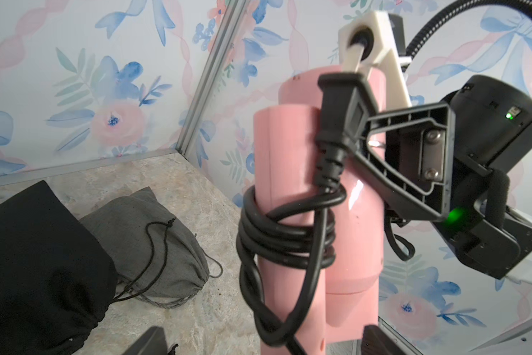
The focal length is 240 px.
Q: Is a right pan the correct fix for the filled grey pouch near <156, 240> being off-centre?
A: no
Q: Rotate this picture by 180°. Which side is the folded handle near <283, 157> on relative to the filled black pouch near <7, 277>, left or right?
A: left
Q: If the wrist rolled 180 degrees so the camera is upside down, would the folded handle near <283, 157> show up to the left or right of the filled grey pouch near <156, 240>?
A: left
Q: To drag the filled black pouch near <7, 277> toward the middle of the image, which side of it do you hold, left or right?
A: right
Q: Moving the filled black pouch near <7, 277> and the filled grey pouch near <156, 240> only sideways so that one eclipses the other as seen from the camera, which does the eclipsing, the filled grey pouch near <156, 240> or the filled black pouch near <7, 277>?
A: the filled black pouch
